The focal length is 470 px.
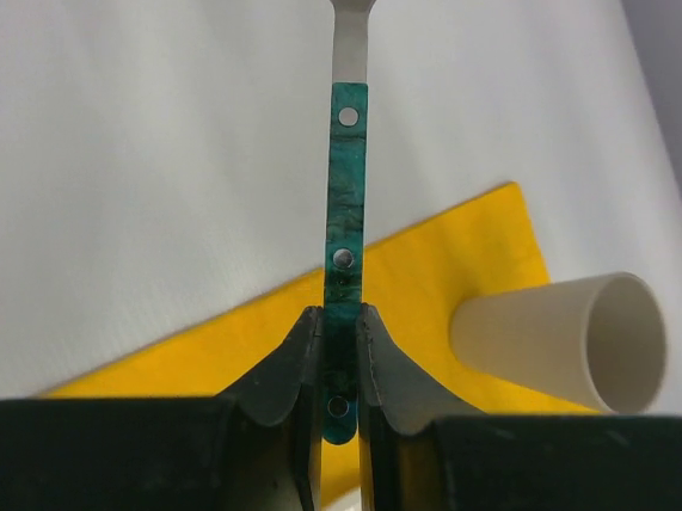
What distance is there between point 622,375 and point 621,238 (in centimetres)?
24.7

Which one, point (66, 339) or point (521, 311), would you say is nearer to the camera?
point (66, 339)

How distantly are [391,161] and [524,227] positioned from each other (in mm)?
153

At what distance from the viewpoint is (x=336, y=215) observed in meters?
0.14

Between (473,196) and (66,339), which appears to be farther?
(473,196)

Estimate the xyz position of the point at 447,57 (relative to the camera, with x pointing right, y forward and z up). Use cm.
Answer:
(9.2, 40.4, 17.1)

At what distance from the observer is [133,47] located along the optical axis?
11.06 inches

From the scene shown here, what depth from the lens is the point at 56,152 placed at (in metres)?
0.26

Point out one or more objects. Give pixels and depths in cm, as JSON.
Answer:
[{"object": "handle", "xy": [345, 199], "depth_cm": 14.6}]

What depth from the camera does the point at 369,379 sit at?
0.09 m

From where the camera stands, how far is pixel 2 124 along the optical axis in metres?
0.24

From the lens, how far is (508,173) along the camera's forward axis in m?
0.43

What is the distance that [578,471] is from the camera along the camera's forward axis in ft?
0.10

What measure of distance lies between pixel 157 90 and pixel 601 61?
0.48m

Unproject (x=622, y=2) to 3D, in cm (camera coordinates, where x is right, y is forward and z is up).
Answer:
(34.8, 57.5, 31.2)

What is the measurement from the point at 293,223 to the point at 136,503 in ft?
0.96

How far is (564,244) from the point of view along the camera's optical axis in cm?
45.5

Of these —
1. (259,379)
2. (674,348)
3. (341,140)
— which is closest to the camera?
(259,379)
